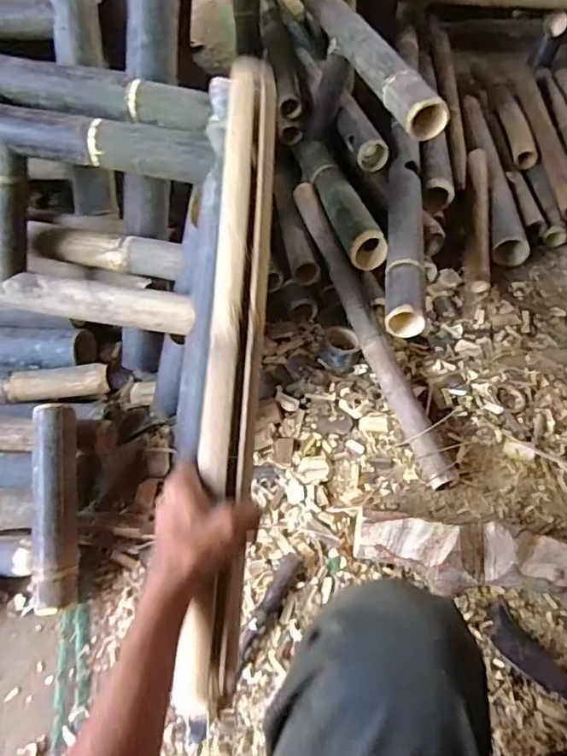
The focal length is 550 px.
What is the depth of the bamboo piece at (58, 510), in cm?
73.9
